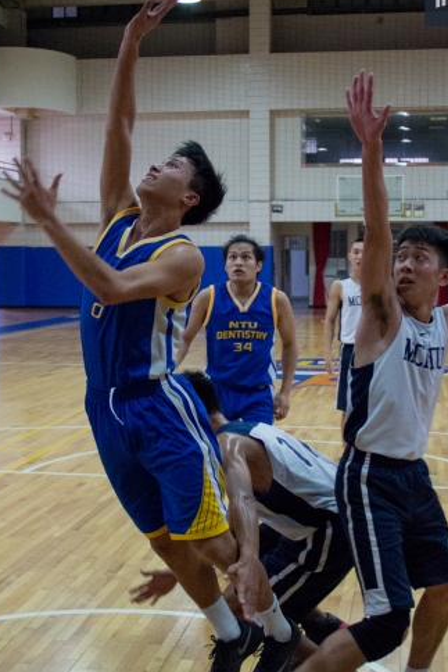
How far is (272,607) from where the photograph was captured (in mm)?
3093

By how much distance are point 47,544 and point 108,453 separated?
2310 mm

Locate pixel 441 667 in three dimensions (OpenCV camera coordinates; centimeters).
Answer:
(83, 126, 354)

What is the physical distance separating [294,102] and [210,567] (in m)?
22.1

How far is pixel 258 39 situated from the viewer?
24.0 m

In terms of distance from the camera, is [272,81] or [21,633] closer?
[21,633]

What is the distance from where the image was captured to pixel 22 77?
78.0 feet

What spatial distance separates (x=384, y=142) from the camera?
24.4 meters

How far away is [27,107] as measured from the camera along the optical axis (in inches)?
940

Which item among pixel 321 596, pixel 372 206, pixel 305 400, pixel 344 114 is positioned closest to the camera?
pixel 372 206

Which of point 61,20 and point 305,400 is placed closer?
point 305,400

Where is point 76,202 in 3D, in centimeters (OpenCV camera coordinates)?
(-395, -359, 2523)

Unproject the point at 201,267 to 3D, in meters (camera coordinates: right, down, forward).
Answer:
(-0.07, -0.23, 3.09)

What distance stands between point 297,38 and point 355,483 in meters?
23.3

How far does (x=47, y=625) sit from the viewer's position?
3.96 metres

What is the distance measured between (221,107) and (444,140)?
5.75m

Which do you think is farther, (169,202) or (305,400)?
(305,400)

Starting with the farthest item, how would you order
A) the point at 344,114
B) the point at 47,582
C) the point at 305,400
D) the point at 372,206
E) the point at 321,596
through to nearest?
the point at 344,114
the point at 305,400
the point at 47,582
the point at 321,596
the point at 372,206

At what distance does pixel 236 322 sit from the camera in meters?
5.58

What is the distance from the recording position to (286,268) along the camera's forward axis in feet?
86.7

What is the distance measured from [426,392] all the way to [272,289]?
2845 mm

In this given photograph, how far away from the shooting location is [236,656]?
3.14 metres

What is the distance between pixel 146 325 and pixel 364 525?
36.8 inches
